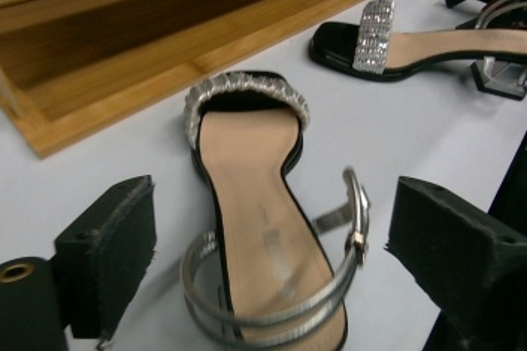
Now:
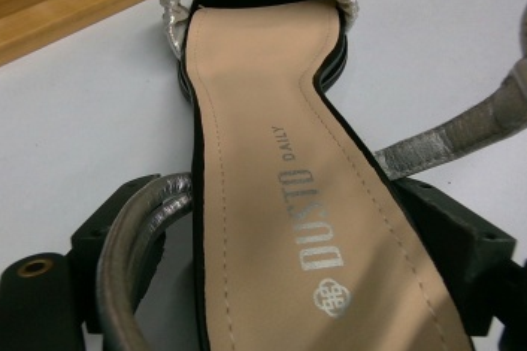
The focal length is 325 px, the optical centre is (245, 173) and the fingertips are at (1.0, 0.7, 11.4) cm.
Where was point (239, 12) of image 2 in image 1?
[233, 116]
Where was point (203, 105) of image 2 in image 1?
[216, 186]
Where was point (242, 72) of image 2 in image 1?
[237, 162]
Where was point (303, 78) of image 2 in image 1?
[274, 168]
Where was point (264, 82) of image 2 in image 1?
[250, 171]
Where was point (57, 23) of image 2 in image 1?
[108, 118]
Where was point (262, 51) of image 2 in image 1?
[248, 147]
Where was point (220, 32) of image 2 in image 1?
[221, 130]
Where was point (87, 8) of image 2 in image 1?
[128, 107]
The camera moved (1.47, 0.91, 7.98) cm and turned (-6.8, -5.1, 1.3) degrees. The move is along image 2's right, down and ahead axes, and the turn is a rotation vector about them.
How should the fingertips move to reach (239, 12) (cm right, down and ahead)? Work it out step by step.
In image 1: (233, 116)
Lens distortion: small
Corrected for the turn = (233, 116) rotated by (6.8, 5.1, -1.3) degrees = (260, 75)
Parallax in y = 75 - 12 = 63 px
Pixels from centre = 75 - 173 = -98 px
Depth = (focal length * move down - pixels from centre * move ahead) / parallax = (325 * 0.91 - (-98) * 7.98) / 63 = (295.75 - (-782.04)) / 63 = 1077.79 / 63 = 17.1 cm
Right of the camera = (x - centre x) * depth / focal length = (239 - 245) * 17.1 / 325 = -0.3 cm
Down from the camera = (y - centre y) * depth / focal length = (12 - 173) * 17.1 / 325 = -8.5 cm
From the fingertips = (right, down, depth) - fingertips = (-0.3, -8.5, 17.1) - (1.0, 0.7, 11.4) = (-1.3, -9.2, 5.7) cm
Between the fingers? no
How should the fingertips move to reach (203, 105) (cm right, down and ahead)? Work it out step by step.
In image 1: (216, 186)
Lens distortion: small
Corrected for the turn = (216, 186) rotated by (6.8, 5.1, -1.3) degrees = (245, 148)
Parallax in y = 148 - 105 = 43 px
Pixels from centre = 148 - 173 = -25 px
Depth = (focal length * move down - pixels from centre * move ahead) / parallax = (325 * 0.91 - (-25) * 7.98) / 43 = (295.75 - (-199.5)) / 43 = 495.25 / 43 = 11.5 cm
Right of the camera = (x - centre x) * depth / focal length = (203 - 245) * 11.5 / 325 = -1.5 cm
Down from the camera = (y - centre y) * depth / focal length = (105 - 173) * 11.5 / 325 = -2.4 cm
From the fingertips = (right, down, depth) - fingertips = (-1.5, -2.4, 11.5) - (1.0, 0.7, 11.4) = (-2.5, -3.1, 0.1) cm
Between the fingers? no
